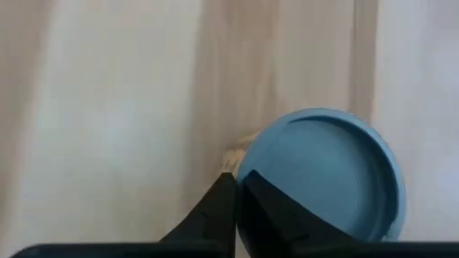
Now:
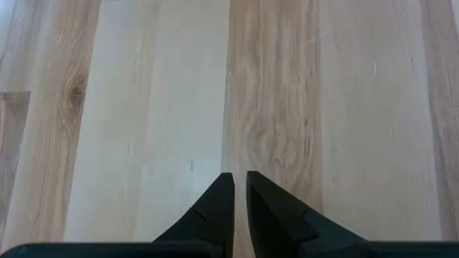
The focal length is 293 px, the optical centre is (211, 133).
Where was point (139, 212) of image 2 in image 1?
[119, 52]
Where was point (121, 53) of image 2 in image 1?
out of view
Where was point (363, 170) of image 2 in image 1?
[304, 39]
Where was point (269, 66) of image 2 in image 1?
out of view
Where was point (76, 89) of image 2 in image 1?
out of view
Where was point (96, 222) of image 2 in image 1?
[73, 57]
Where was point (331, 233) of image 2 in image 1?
on the gripper
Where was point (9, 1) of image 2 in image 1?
out of view
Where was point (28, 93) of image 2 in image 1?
out of view
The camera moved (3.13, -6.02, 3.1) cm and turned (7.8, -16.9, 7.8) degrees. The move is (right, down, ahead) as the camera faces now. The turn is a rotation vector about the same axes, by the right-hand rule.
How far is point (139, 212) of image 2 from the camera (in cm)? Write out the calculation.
Same point in image 1: (119, 52)
Lens distortion: small
Corrected for the turn = (119, 52) rotated by (-7.8, 16.9, -7.8) degrees = (203, 103)
Disparity in y = 103 - 212 = -109 px
Pixels from centre = 103 - 133 = -30 px
Depth = (focal length * move down - pixels from centre * move ahead) / disparity = (293 * (-6.02) - (-30) * 3.1) / (-109) = (-1763.86 - (-93)) / (-109) = -1670.86 / (-109) = 15.3 cm
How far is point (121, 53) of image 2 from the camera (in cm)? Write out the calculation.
Same point in image 1: out of view, so can't triangulate
Depth by eye ~ 17.7 cm
